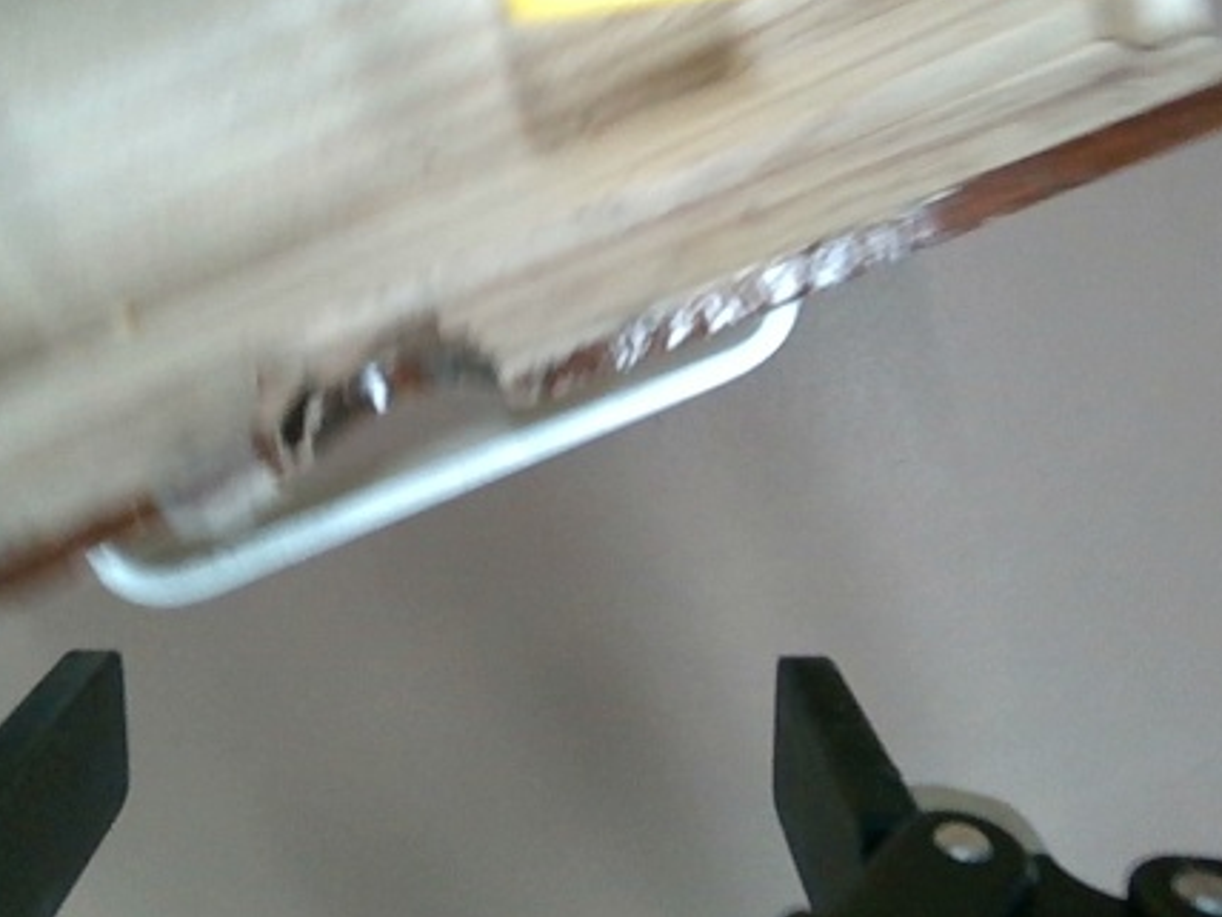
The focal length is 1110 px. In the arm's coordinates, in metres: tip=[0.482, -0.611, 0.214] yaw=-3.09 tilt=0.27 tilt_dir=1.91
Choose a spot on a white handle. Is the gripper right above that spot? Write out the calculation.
White handle: pixel (455, 467)
Spot straight below the gripper: (441, 437)
Gap right in the picture ≈ 0.003 m
Gap up in the picture ≈ -0.007 m
Picture right, in the arm's axes = (cos(yaw), sin(yaw)) = (cos(-3.09), sin(-3.09)) = (-0.999, -0.052)
Picture up, in the arm's axes = (-sin(yaw), cos(yaw)) = (0.052, -0.999)
Move = gap right × picture right + gap up × picture up = 0.003 × (-0.999, -0.052) + (-0.007) × (0.052, -0.999) = (-0.003, 0.007) m
New position = tip + move = (0.482, -0.611) + (-0.003, 0.007) = (0.479, -0.604) m
Length of the move = √((-0.003)² + 0.007²) = 0.008 m
Lined up (within 0.02 m)? 0.008 < 0.02, so yes
